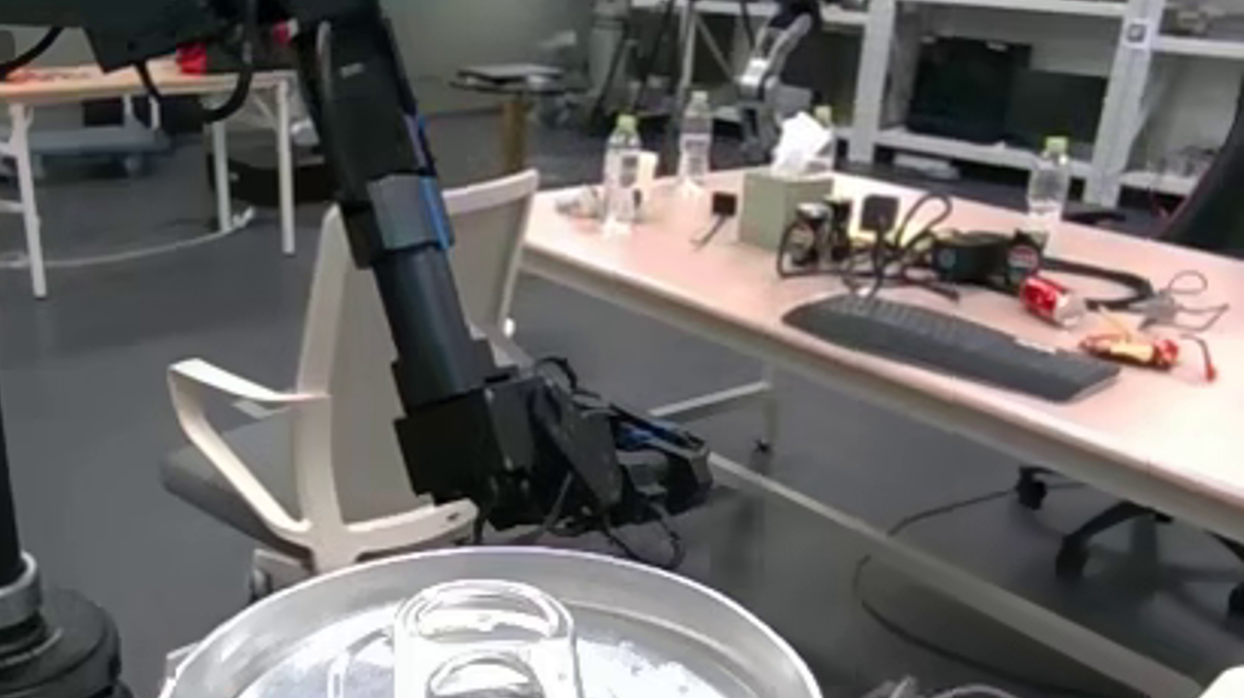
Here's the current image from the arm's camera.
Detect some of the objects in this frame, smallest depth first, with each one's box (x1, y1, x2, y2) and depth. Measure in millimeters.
1. black keyboard: [783, 294, 1117, 404]; 1605 mm
2. white office chair: [161, 170, 540, 595]; 1739 mm
3. clear plastic bottle: [1026, 137, 1071, 237]; 2125 mm
4. tissue box: [737, 170, 834, 252]; 2137 mm
5. clear plastic bottle: [604, 112, 640, 234]; 2287 mm
6. clear plastic bottle: [677, 88, 713, 194]; 2614 mm
7. white metal shelf: [877, 127, 1089, 173]; 6689 mm

